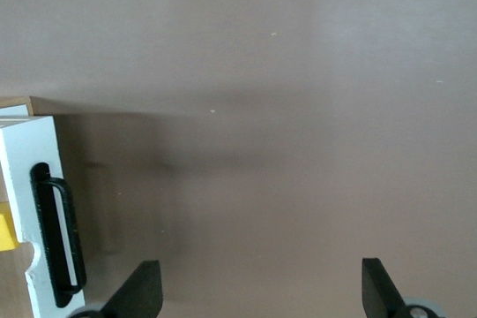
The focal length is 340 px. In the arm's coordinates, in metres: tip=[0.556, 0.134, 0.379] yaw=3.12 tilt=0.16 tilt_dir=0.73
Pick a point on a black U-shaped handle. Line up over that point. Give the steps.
Black U-shaped handle: at (44, 183)
Going straight down, the gripper lands at: (303, 123)
Gap right in the image ≈ -0.313 m
Gap up in the image ≈ -0.050 m
Image right, in the arm's axes = (cos(yaw), sin(yaw)) = (cos(3.12), sin(3.12)) = (-1.000, 0.022)
Image up, in the arm's axes = (-sin(yaw), cos(yaw)) = (-0.022, -1.000)
Move = gap right * image right + gap up * image up = -0.313 * (-1.000, 0.022) + (-0.050) * (-0.022, -1.000) = (0.314, 0.043) m
Target = tip + move = (0.556, 0.134) + (0.314, 0.043) = (0.870, 0.177) m
Length of the move = sqrt(0.314^2 + 0.043^2) = 0.317 m
Lined up already (within 0.02 m)? 0.317 >= 0.02, so no
